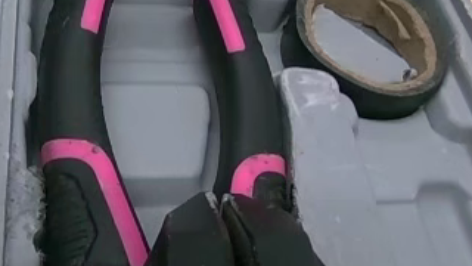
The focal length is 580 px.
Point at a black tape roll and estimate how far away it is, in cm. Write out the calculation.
Pixel: (363, 2)
Endpoints: (297, 0), (434, 92)
Size in pixels = √((434 − 297)² + (92 − 0)²) = 165 px
Actual size ≈ 4.1 cm
Distance from the camera = focal length × actual size / size in pixels = 580 × 4.1 / 165 = 14.4 cm
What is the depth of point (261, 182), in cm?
11.3
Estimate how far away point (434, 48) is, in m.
0.15
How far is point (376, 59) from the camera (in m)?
0.15
